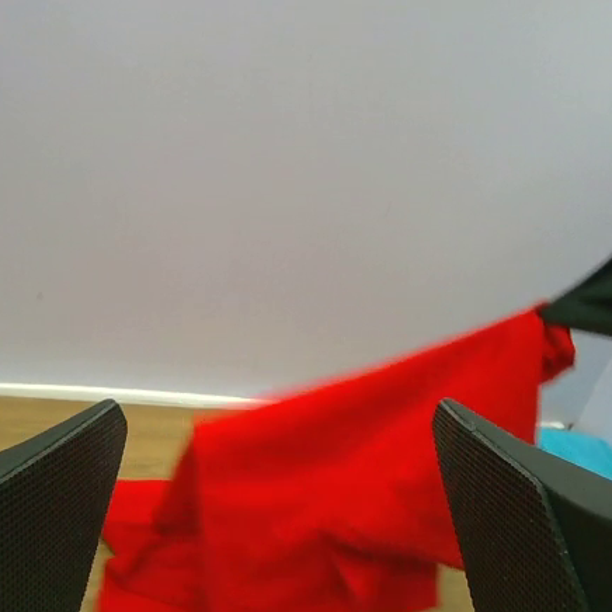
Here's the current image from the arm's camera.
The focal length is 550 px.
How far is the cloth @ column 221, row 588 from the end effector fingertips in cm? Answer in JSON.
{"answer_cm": 33.9}
